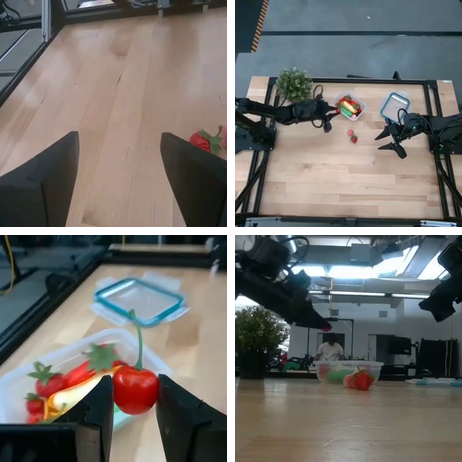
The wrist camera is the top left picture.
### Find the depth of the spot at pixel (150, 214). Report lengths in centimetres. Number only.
22.1

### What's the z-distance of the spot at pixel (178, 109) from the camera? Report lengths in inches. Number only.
12.6

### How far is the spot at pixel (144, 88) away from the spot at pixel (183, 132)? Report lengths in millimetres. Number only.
113

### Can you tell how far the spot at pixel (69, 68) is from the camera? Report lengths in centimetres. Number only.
46.0

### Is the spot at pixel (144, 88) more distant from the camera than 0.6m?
Nope

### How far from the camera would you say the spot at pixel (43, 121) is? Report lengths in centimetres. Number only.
35.2

